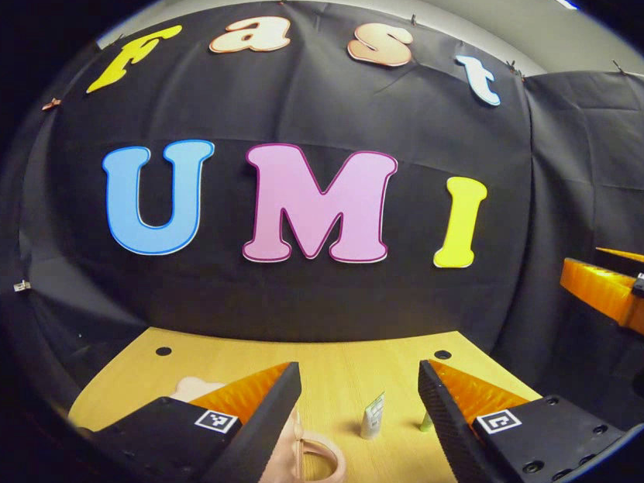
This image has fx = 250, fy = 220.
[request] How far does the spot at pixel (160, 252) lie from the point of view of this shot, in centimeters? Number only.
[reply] 58.2
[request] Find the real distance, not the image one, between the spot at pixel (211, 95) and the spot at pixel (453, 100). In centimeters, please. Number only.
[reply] 73.0
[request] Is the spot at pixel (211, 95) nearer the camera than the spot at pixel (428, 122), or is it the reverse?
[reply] spot at pixel (211, 95)
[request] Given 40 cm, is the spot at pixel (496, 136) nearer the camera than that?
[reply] Nope.
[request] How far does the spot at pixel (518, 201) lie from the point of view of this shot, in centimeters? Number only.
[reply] 67.5
